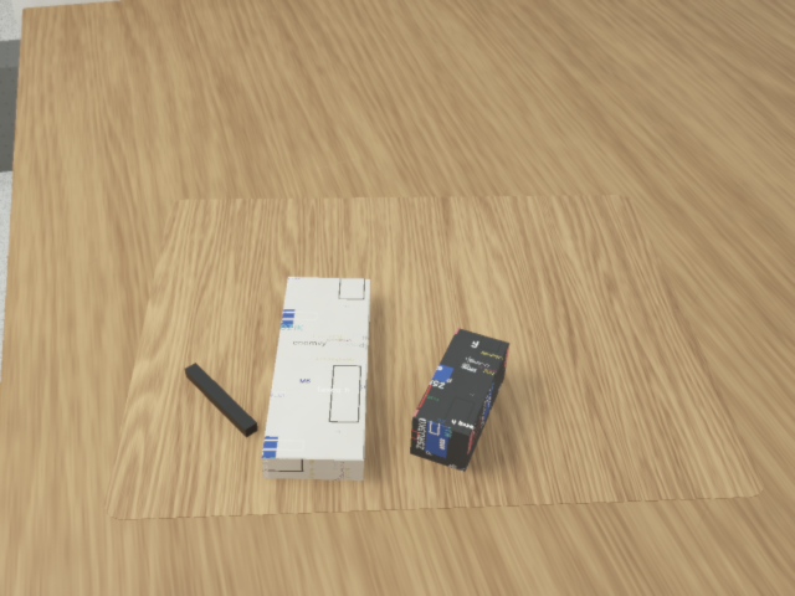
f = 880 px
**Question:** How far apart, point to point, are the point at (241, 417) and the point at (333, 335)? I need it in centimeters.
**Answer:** ~8.9 centimeters.

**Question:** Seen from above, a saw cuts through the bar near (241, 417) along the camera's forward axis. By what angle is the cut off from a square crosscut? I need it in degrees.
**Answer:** ~47°.

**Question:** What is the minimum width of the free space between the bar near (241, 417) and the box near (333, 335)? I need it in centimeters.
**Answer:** ~0.8 centimeters.

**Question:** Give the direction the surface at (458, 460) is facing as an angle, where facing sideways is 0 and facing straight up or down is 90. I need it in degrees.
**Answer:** ~0°.

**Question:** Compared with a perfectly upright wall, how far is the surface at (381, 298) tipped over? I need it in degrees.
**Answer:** ~90°.

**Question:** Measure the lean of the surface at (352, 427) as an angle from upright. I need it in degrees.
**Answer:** ~90°.

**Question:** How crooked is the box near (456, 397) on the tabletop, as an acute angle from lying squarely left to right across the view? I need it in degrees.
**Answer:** ~69°.

